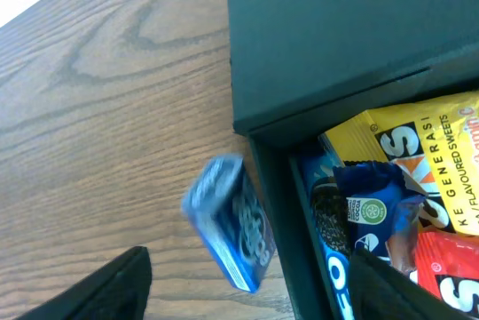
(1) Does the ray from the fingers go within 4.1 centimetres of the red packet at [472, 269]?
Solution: no
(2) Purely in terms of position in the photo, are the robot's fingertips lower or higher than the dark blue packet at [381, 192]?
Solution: lower
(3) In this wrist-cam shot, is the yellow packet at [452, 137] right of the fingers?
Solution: yes
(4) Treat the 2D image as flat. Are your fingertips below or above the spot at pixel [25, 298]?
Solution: above
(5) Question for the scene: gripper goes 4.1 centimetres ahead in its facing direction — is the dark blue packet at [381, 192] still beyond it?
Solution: no
